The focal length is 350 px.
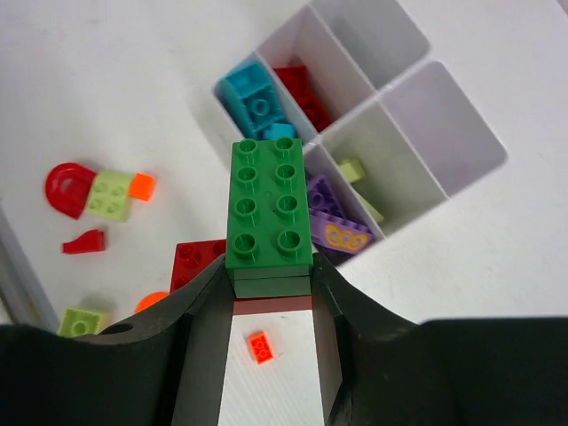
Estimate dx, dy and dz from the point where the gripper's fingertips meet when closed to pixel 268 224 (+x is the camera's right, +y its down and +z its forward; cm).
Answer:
(-0.1, -1.6, -1.4)

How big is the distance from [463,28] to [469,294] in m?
0.321

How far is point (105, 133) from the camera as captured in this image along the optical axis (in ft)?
1.147

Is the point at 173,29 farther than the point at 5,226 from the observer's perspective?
Yes

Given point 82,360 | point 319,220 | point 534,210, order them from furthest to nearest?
point 534,210 > point 319,220 > point 82,360

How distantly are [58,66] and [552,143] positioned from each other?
56.1 cm

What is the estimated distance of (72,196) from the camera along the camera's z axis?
322 mm

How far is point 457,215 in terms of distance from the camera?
1.256 feet

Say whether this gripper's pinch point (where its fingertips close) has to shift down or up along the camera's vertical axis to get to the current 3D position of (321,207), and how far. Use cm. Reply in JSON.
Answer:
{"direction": "up", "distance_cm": 2.6}

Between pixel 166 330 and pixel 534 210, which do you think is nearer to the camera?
pixel 166 330

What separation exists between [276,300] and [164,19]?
36.1 cm

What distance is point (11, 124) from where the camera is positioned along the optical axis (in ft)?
1.115

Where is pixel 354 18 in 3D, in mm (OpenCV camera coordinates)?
(60, -173, 305)

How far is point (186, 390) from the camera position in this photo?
2.97 inches

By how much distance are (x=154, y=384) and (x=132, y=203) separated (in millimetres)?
312

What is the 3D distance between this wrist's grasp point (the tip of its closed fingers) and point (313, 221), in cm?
10.5

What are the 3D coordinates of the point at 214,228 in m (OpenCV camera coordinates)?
(-0.070, 0.013, 0.347)

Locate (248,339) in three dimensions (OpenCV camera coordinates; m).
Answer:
(-0.034, 0.115, 0.324)

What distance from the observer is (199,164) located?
0.356 m

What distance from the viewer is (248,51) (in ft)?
1.266

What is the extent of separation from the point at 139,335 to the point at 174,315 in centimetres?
1.5

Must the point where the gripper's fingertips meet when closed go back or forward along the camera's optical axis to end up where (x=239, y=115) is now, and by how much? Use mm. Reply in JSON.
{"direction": "forward", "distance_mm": 147}

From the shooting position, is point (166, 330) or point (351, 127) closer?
point (166, 330)

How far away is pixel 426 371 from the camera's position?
1.39 inches

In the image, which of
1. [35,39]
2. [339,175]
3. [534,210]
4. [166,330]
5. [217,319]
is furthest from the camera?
[534,210]

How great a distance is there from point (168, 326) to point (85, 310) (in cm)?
29.7

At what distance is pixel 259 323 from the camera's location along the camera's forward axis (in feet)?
1.102
